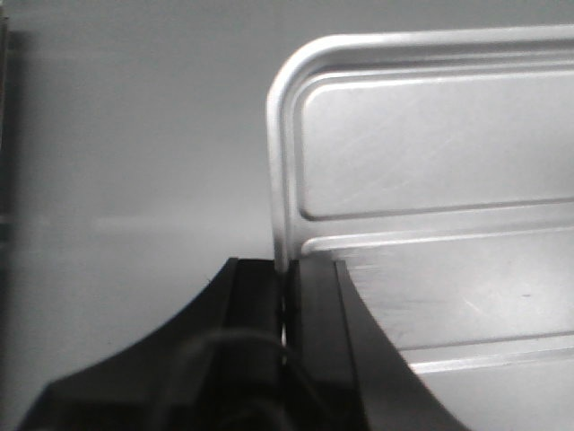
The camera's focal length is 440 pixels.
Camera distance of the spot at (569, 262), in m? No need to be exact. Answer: 0.14 m
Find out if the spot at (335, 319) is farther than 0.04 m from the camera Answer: Yes
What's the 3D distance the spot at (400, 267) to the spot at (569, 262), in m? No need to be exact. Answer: 0.06 m
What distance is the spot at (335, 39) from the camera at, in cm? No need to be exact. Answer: 12 cm
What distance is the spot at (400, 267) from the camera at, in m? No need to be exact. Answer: 0.14 m
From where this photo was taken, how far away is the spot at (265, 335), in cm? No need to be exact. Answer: 9 cm
